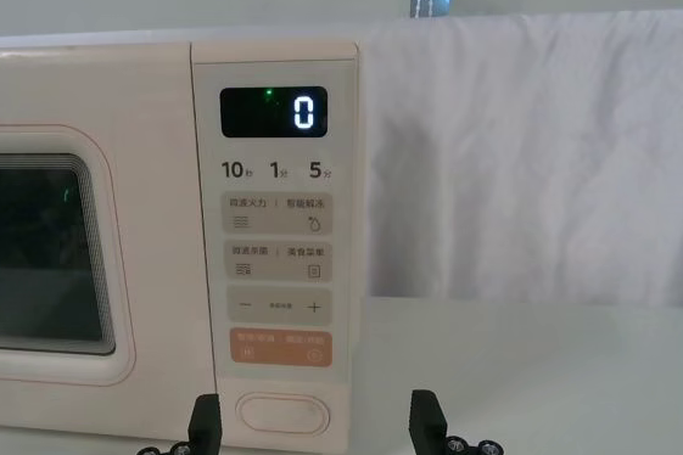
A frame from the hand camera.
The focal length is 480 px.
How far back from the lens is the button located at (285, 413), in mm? It's roughly 295 millimetres from the lens.
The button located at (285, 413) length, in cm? Around 5.7 centimetres, longest side.
